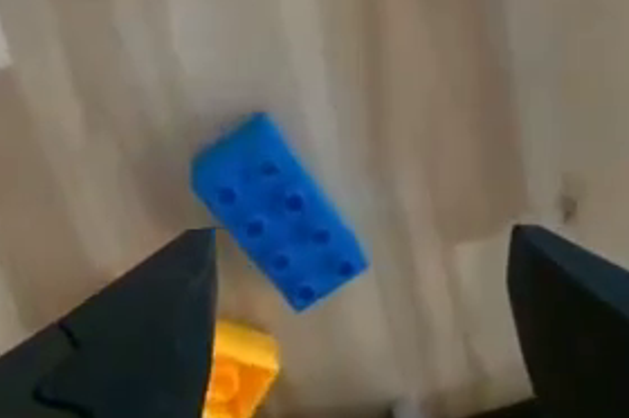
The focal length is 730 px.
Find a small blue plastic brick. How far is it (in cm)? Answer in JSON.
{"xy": [266, 198], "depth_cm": 24.7}
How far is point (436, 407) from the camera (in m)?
0.32
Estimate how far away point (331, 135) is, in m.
0.26
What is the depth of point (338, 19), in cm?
24.8
